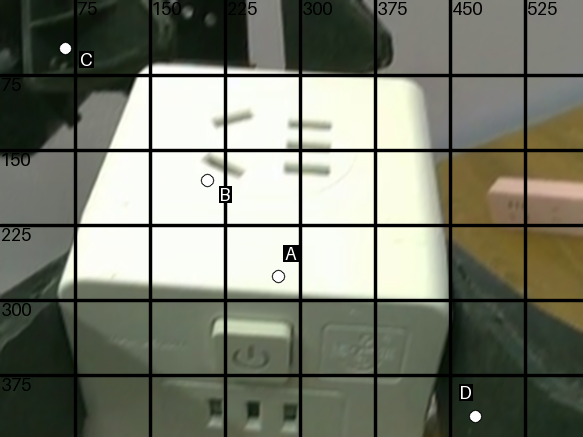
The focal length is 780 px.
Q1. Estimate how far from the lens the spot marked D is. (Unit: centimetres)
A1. Roughly 10.9 cm

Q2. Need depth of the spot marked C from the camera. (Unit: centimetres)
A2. Roughly 29.2 cm

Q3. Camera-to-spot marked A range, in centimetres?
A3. Roughly 11.4 cm

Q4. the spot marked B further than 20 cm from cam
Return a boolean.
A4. False

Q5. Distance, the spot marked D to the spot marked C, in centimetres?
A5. Roughly 23.3 cm

